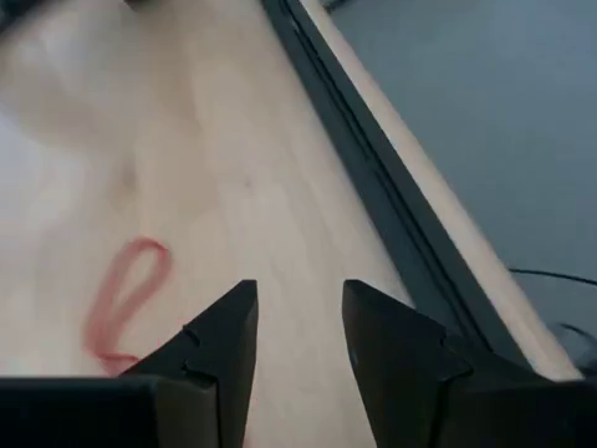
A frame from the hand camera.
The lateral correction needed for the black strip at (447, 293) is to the right.
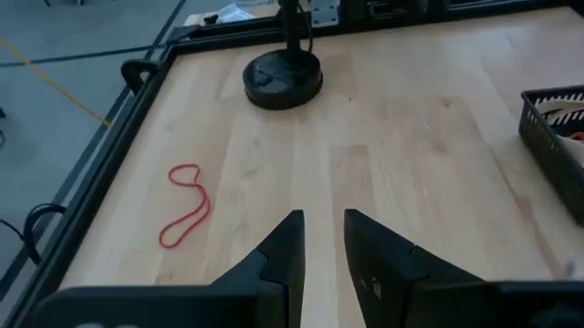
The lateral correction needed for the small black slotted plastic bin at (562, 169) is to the right.
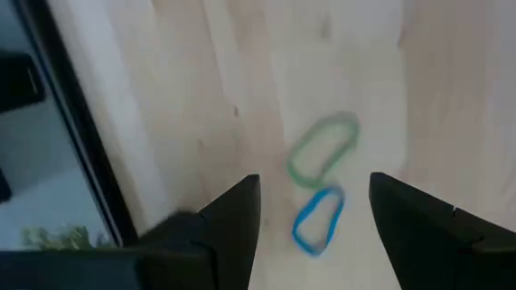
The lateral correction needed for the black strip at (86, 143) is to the left.
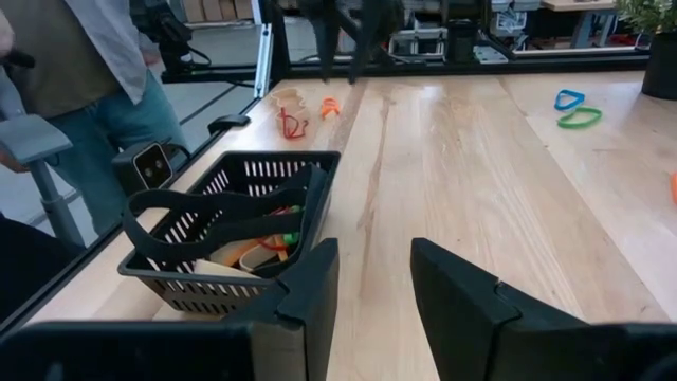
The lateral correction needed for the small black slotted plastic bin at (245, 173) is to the left.
